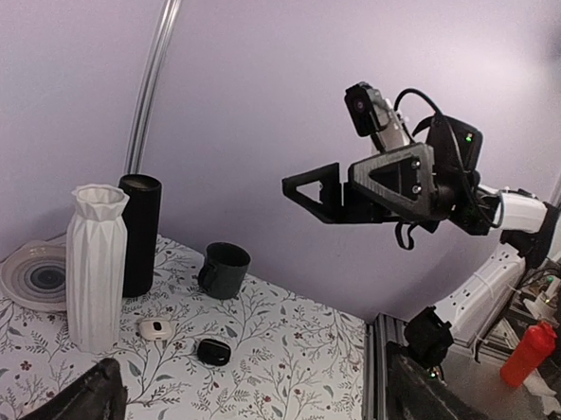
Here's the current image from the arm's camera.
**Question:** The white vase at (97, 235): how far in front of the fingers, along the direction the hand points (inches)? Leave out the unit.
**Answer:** 9.3

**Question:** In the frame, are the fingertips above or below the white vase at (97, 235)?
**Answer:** below

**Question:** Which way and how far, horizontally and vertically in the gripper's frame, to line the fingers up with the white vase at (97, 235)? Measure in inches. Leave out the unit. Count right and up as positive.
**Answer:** (-7.2, -3.1)

